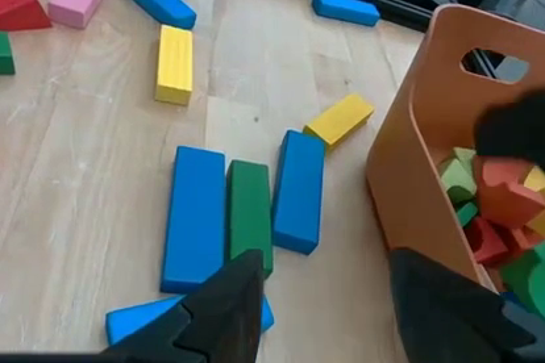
[request] Based on this photo, does the end effector appear left of the long yellow block at column 174, row 75? Format: JSON
[reply] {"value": false}
[request] What horizontal direction, left or right, takes the long yellow block at column 174, row 75 to the long blue block at column 298, row 197 in this picture? Format: JSON
[reply] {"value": "right"}
[request] Should the long blue block at column 298, row 197 go down or up in the frame in order to reach the long yellow block at column 174, row 75? Format: JSON
[reply] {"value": "up"}
[request] Would the fingertips undershoot the level of the long yellow block at column 174, row 75 were the gripper moved 0.1 metres forward along its axis? Format: JSON
[reply] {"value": true}
